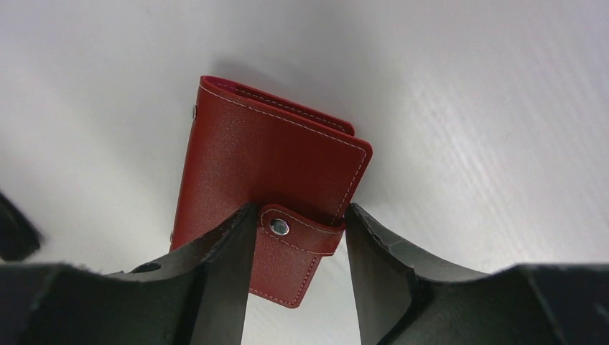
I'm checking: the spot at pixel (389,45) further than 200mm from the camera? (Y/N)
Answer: N.
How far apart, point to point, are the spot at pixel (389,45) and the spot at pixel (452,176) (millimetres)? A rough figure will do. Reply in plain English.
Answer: About 67mm, straight-line.
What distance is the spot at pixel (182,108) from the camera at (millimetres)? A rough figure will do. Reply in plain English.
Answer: Depth: 154mm.
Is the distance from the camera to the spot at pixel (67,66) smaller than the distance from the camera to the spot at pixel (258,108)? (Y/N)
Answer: N.
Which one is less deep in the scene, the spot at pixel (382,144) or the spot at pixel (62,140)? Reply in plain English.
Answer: The closer one is the spot at pixel (382,144).
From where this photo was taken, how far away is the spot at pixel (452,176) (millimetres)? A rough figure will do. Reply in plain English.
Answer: That's 145mm.
